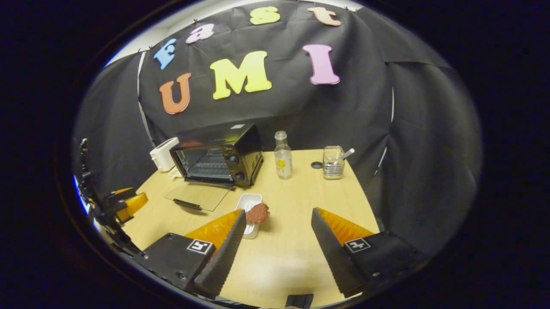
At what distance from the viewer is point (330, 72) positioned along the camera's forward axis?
1.795 ft

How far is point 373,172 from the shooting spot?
0.81m

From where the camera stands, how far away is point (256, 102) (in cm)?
69.6

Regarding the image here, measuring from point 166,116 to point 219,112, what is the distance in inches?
19.73

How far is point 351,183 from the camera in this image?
0.42 m

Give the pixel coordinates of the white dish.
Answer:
(249,206)

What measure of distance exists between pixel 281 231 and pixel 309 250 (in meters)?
0.09

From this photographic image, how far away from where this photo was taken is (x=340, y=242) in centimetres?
7.4

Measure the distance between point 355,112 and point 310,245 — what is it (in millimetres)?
743

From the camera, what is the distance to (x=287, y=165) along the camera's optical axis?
18.83 inches

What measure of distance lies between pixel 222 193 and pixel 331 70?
838 mm

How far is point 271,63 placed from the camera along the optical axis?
575 millimetres

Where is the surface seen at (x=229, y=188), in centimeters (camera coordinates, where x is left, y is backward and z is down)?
(17.3, -48.8, 12.9)

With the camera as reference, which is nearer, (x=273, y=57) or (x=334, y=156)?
(x=334, y=156)

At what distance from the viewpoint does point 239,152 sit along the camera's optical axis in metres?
0.41

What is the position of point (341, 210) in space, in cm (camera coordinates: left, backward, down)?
(-18.6, -32.9, 16.6)

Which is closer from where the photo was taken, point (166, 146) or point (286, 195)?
point (286, 195)

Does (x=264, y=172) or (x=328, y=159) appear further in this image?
(x=264, y=172)
